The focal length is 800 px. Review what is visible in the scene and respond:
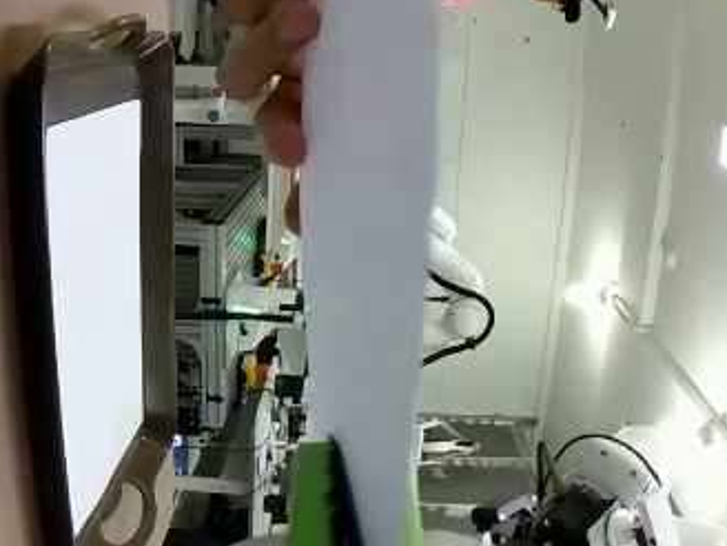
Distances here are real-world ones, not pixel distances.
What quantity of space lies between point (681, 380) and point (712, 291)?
0.490 metres

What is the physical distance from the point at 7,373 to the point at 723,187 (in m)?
3.128

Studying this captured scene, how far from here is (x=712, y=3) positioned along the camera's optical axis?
299.9cm

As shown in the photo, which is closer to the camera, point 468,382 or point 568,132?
point 568,132

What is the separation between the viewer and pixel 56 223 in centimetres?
47.8

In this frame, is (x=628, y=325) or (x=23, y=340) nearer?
(x=23, y=340)

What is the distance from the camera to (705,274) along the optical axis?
3236 mm

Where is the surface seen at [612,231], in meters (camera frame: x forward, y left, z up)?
(4.390, -1.411, 0.222)

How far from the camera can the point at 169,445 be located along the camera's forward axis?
2.400 ft

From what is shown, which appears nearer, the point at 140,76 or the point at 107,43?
the point at 107,43

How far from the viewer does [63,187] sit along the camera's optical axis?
48.4 cm

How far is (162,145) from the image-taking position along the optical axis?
663 millimetres

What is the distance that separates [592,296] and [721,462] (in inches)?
71.86

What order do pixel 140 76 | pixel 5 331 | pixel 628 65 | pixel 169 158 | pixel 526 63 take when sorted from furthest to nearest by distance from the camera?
pixel 526 63 > pixel 628 65 > pixel 169 158 > pixel 140 76 > pixel 5 331

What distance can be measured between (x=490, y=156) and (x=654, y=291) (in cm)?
169.4

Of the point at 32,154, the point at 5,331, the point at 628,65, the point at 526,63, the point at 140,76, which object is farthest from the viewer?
the point at 526,63

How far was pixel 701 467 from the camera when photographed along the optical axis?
3185 millimetres

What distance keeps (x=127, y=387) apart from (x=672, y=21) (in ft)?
11.286

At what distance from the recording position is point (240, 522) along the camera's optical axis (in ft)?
8.471

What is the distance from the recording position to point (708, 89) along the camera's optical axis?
3145 mm

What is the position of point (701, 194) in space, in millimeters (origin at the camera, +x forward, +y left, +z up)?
(3270, -1472, 328)

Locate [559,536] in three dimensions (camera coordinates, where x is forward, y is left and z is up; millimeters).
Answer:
(639, -166, -221)

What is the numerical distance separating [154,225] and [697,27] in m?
3.158
